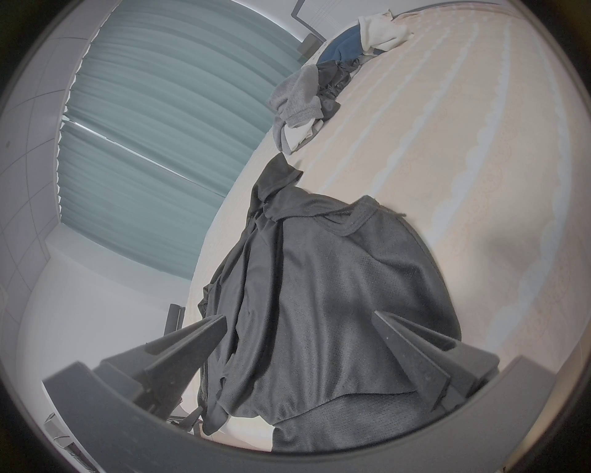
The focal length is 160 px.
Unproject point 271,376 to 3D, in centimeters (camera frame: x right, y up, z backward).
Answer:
(-2.6, -15.7, -14.3)

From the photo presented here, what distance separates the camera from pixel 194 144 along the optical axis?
1.207 meters

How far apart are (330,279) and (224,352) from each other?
0.810 ft

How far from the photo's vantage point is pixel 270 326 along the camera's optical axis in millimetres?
179

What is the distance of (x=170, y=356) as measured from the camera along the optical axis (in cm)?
4.1

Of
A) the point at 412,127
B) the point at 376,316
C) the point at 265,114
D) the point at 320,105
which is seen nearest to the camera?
the point at 376,316

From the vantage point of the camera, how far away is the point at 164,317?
5.851 feet

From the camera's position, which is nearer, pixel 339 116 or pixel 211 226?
pixel 339 116

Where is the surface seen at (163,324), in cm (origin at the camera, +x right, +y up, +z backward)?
(-191.4, -127.5, -172.6)

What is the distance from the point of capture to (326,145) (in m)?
0.258

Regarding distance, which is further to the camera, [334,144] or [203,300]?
[203,300]

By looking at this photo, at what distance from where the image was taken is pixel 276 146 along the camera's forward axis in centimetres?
44.2

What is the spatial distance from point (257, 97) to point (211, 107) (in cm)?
41.1

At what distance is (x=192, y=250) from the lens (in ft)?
6.384

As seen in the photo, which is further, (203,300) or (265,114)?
(265,114)

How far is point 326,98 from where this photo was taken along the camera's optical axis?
0.924ft

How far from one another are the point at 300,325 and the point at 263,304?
75 millimetres

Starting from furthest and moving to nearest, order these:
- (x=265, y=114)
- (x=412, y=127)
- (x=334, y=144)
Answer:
(x=265, y=114) → (x=334, y=144) → (x=412, y=127)

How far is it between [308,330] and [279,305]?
0.196ft

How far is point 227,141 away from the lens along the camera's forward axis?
127.8 centimetres

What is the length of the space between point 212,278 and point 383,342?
464mm

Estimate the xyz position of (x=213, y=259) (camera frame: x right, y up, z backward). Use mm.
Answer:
(-354, -97, -641)

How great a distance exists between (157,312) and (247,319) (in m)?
2.669
